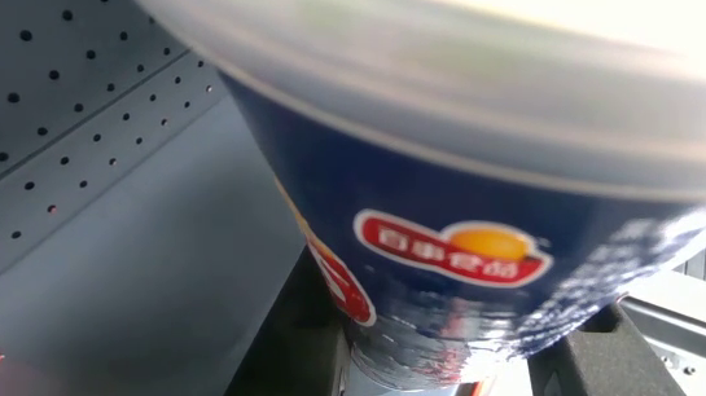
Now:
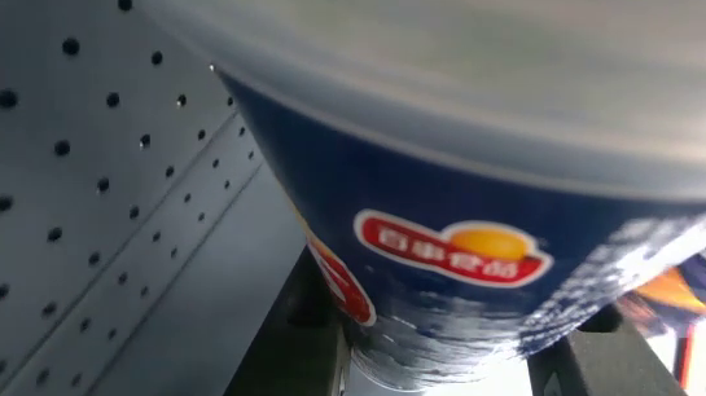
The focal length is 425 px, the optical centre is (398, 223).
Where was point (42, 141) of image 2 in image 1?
[55, 5]
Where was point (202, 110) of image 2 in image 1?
[168, 33]
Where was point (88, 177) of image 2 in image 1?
[82, 44]
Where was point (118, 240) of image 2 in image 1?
[97, 103]
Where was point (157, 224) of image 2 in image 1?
[127, 107]
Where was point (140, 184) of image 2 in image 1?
[117, 67]
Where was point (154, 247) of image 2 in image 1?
[123, 125]
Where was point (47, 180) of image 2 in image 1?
[55, 33]
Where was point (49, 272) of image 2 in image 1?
[47, 101]
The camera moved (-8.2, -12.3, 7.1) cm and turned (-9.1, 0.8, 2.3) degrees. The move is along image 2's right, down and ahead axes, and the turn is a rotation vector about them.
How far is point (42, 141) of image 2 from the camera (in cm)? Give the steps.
Same point in image 1: (55, 5)
Lens distortion: small
Corrected for the turn = (55, 5) rotated by (9.1, -0.8, -2.3) degrees = (-1, -76)
Disparity in y = -76 - 141 = -217 px
Pixels from centre = -76 - 223 = -299 px
Depth = (focal length × move down - pixels from centre × move ahead) / disparity = (425 × (-12.3) - (-299) × 7.1) / (-217) = (-5227.5 - (-2122.9)) / (-217) = -3104.6 / (-217) = 14.3 cm
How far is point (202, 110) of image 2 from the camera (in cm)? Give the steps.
Same point in image 1: (168, 33)
Lens distortion: small
Corrected for the turn = (168, 33) rotated by (9.1, -0.8, -2.3) degrees = (130, -46)
Disparity in y = -46 - 110 = -156 px
Pixels from centre = -46 - 223 = -269 px
Depth = (focal length × move down - pixels from centre × move ahead) / disparity = (425 × (-12.3) - (-269) × 7.1) / (-156) = (-5227.5 - (-1909.9)) / (-156) = -3317.6 / (-156) = 21.3 cm
